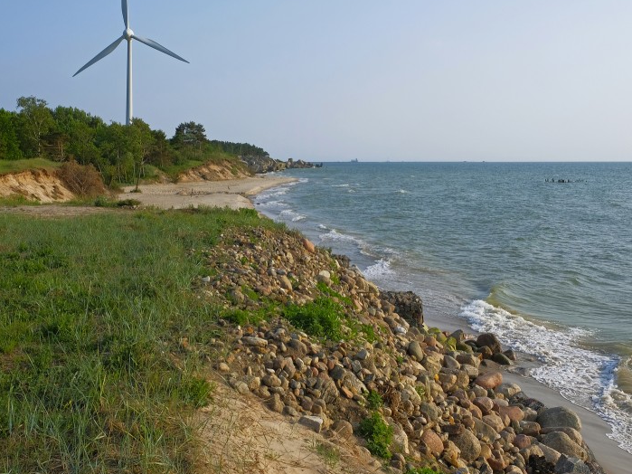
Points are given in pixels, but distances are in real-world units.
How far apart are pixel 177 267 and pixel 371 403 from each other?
4.51 m

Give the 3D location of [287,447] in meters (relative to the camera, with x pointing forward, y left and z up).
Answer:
(5.46, 0.31, -2.27)

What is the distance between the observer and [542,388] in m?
11.7

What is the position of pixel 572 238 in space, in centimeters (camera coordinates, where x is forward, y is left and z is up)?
(3216, -1562, -12)

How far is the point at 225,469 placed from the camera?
177 inches

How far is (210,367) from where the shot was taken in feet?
20.9

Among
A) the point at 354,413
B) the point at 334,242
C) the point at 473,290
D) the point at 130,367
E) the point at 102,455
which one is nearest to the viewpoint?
the point at 102,455

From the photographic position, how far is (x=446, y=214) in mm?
45567

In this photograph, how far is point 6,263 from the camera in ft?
32.3

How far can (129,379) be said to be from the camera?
5307 mm

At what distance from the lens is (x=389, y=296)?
1441 cm

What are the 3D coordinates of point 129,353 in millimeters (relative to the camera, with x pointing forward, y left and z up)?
(5848, 2181, -1362)

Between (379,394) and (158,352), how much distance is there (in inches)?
135

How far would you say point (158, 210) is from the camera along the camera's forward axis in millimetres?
22347

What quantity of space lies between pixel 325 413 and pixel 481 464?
2.58 m

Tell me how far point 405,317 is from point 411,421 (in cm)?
605

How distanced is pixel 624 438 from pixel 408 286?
34.8 feet

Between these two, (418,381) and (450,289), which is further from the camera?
(450,289)

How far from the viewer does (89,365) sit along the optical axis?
5.28 m

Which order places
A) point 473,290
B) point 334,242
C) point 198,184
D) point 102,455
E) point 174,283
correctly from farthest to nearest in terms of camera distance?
1. point 198,184
2. point 334,242
3. point 473,290
4. point 174,283
5. point 102,455

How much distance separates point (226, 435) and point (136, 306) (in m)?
2.87

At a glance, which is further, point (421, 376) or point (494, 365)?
point (494, 365)

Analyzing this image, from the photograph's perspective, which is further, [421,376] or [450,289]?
[450,289]
